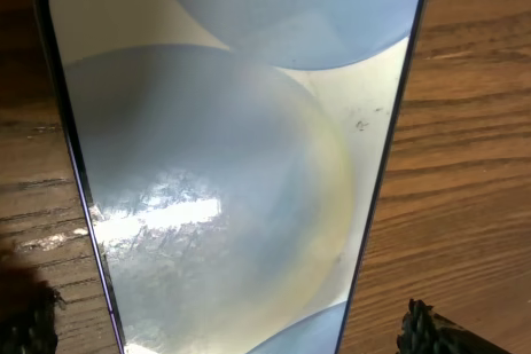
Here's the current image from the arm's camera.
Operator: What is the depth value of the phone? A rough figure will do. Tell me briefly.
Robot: The phone sits about 8 cm away.
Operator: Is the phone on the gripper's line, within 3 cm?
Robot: No.
